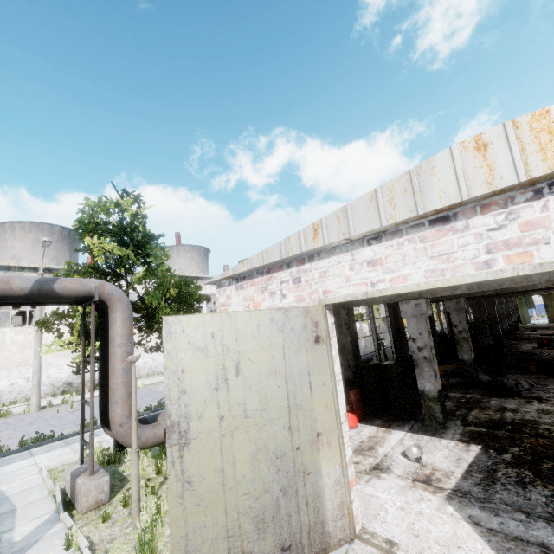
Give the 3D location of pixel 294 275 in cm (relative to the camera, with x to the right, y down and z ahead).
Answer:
(37, -3, 577)

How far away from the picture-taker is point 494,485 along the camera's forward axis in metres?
5.54

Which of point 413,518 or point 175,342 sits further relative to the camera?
point 413,518

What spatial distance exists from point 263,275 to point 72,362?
689 cm

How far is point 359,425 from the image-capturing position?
30.4ft

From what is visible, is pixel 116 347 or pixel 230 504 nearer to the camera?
pixel 230 504

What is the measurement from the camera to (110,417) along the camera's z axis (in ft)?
23.3

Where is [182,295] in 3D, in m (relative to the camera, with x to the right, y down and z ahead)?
(-3.65, 0.72, 10.68)

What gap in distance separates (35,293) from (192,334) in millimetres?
4883

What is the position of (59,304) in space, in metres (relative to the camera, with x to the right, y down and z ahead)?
(-5.93, 0.74, 7.55)

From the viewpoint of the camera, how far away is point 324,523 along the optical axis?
437 centimetres

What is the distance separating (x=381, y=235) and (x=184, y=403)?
3918 millimetres

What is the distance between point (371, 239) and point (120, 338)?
679 centimetres

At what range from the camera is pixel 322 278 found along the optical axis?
17.3 feet

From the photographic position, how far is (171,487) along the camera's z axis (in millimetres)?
3586

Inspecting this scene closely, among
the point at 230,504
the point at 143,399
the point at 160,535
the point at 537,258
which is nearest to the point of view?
the point at 537,258

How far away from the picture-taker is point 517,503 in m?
4.98

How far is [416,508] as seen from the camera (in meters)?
5.11

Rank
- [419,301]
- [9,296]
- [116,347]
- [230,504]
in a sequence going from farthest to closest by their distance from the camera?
[419,301], [116,347], [9,296], [230,504]

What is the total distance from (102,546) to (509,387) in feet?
46.6

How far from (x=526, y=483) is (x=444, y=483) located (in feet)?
4.93

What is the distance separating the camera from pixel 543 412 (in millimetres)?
8766

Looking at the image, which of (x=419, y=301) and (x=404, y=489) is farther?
(x=419, y=301)
